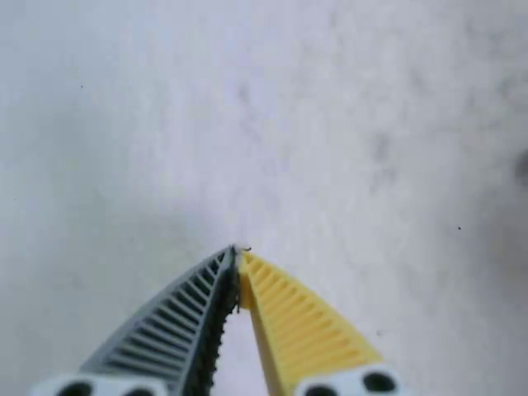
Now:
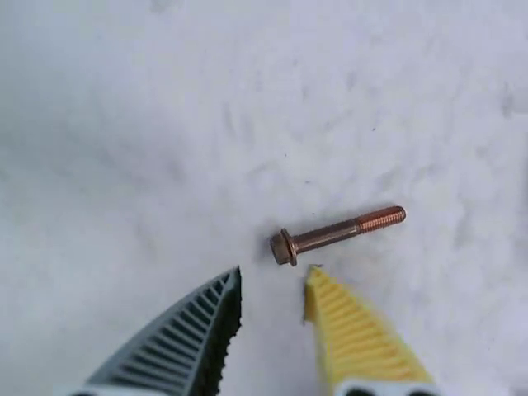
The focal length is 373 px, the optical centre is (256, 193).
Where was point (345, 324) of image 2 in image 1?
moved
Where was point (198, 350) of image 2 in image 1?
on the gripper
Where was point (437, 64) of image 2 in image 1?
out of view
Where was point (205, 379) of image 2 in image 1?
on the gripper
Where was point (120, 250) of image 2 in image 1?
[362, 199]
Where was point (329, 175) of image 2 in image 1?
out of view
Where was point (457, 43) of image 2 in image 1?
out of view
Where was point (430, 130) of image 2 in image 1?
out of view
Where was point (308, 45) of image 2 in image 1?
out of view
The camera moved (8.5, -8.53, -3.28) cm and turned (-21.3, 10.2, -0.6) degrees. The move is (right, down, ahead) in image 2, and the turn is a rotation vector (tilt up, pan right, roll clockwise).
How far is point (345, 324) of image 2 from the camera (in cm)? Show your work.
Same point in image 1: it moved, so can't triangulate
Depth ~ 9.5 cm
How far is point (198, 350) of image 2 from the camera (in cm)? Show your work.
Same point in image 1: it moves with the camera, so can't triangulate
Depth ~ 8.9 cm
